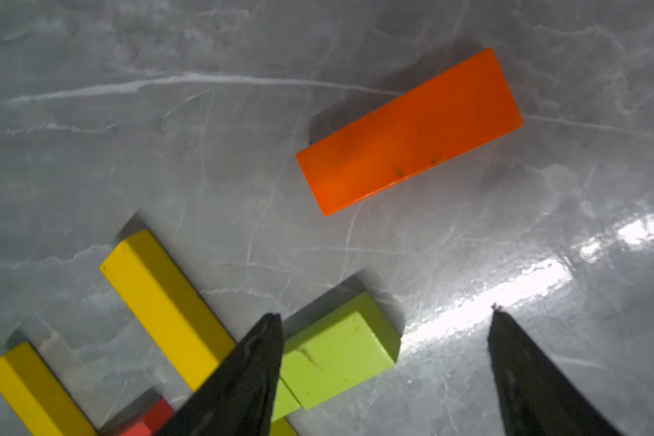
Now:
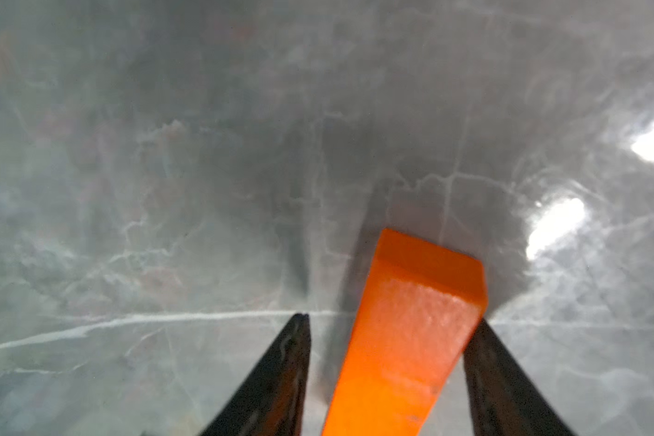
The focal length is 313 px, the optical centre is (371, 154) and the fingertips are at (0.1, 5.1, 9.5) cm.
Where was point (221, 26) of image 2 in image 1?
out of view
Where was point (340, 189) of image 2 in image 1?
out of view
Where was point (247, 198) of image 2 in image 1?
out of view
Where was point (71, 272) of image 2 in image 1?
[157, 23]
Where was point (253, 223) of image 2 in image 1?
out of view
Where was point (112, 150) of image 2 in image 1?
out of view
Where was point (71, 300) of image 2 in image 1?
[143, 52]
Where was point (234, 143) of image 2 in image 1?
out of view
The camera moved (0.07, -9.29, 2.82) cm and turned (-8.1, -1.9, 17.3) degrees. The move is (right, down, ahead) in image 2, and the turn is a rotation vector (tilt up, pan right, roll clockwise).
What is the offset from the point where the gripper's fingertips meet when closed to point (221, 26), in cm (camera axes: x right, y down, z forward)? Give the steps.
Same point in image 1: out of view, so can't triangulate
Estimated depth ≈ 7.6 cm
Right of the camera ≈ -3.7 cm
Down from the camera ≈ -2.9 cm
Offset = (right, down, depth) - fingertips = (-3.7, -2.9, 7.6) - (0.1, 5.1, 9.5) = (-3.8, -8.0, -1.9) cm
Would the fingertips close on that exact spot? no
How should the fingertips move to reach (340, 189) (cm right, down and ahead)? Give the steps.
Same point in image 1: out of view, so can't triangulate
Estimated depth ≈ 8.6 cm
Right of the camera = (x - centre x) × depth / focal length = (340 - 371) × 8.6 / 313 = -0.9 cm
Down from the camera = (y - centre y) × depth / focal length = (189 - 154) × 8.6 / 313 = 1.0 cm
Offset = (right, down, depth) - fingertips = (-0.9, 1.0, 8.6) - (0.1, 5.1, 9.5) = (-1.0, -4.1, -0.9) cm
Would the fingertips close on that exact spot? no
